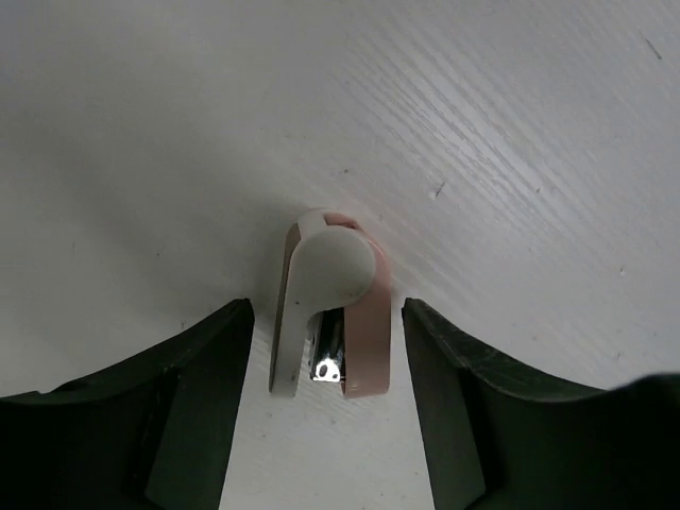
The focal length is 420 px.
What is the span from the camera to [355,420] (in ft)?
0.566

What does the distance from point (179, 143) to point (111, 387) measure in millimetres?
84

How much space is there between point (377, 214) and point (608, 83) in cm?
9.2

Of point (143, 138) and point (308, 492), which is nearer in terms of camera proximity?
point (143, 138)

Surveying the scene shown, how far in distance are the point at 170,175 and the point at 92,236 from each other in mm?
33

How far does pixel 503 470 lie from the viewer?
63mm

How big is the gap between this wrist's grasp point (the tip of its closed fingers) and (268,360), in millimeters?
33

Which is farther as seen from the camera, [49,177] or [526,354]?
[526,354]

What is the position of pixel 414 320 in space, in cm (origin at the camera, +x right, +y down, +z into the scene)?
(2.1, 1.8, 12.4)

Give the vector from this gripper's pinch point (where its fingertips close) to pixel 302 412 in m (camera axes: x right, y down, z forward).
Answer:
(-0.011, 0.045, 0.018)

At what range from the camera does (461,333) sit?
106 millimetres

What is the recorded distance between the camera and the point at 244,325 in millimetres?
137

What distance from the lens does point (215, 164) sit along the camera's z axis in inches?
5.28

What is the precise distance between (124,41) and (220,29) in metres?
0.028

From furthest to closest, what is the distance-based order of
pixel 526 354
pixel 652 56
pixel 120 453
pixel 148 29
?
1. pixel 526 354
2. pixel 652 56
3. pixel 148 29
4. pixel 120 453

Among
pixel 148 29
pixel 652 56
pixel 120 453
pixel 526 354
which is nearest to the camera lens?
pixel 120 453

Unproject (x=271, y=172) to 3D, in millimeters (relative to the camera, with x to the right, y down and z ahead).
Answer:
(-24, -29, 137)

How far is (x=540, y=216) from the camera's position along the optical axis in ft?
0.509

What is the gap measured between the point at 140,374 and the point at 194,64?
0.093 metres

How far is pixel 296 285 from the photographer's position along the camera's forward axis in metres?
0.123

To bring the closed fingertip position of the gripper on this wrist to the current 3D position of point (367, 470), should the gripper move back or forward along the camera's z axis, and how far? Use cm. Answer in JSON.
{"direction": "forward", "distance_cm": 3.2}

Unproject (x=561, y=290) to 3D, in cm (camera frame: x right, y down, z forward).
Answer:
(8.8, 1.2, 16.7)

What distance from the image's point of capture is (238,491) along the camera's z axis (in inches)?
6.93

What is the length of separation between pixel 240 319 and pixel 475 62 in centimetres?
11.3

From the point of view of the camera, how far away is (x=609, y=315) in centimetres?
17.4

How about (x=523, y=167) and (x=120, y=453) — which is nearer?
(x=120, y=453)

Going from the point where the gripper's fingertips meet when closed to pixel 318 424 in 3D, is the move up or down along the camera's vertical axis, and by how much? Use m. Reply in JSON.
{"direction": "down", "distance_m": 0.051}
